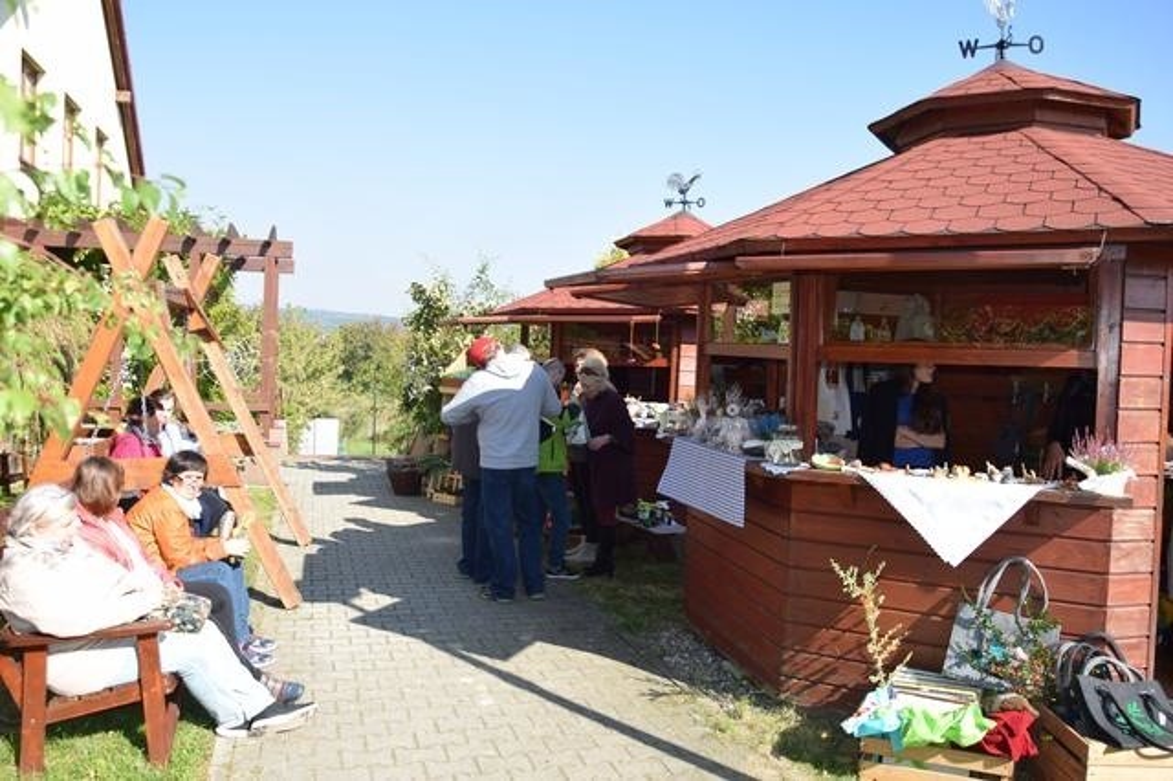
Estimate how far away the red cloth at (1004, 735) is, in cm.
397.9
